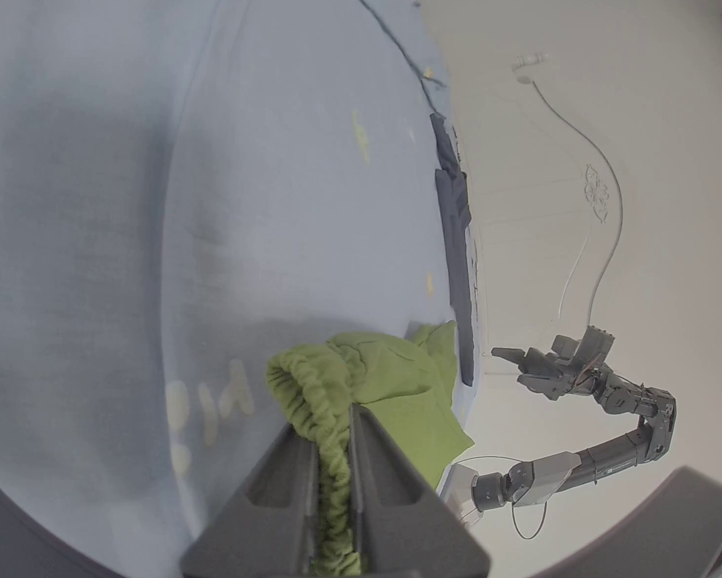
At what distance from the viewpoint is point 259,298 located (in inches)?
4.11

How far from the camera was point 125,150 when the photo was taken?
0.053m

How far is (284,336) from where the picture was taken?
116mm

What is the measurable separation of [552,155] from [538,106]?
0.796 ft

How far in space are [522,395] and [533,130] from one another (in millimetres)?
1080

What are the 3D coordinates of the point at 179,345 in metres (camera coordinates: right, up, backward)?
(-0.061, -0.020, -0.072)

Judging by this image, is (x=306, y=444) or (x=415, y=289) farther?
(x=415, y=289)

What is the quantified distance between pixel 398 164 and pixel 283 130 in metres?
0.200

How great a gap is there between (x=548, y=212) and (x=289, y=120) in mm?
1088

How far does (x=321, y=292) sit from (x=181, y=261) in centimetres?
8.0

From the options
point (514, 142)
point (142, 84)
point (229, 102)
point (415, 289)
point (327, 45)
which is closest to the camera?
point (142, 84)

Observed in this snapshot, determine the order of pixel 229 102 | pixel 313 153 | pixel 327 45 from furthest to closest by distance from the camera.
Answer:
1. pixel 327 45
2. pixel 313 153
3. pixel 229 102

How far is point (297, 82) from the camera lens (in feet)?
0.431

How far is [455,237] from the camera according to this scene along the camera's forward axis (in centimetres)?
53.2

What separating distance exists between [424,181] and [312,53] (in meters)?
0.289

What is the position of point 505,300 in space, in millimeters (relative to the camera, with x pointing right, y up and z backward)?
(580, -50, -961)

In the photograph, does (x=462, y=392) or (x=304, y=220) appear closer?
(x=304, y=220)

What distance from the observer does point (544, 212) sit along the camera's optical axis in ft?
2.846

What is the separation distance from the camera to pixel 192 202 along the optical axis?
0.077 m

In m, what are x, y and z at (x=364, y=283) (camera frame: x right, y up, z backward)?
(0.003, 0.004, -0.190)

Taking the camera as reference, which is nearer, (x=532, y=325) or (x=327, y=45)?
(x=327, y=45)

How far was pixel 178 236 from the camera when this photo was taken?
0.238 ft

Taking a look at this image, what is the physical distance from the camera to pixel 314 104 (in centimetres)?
14.6
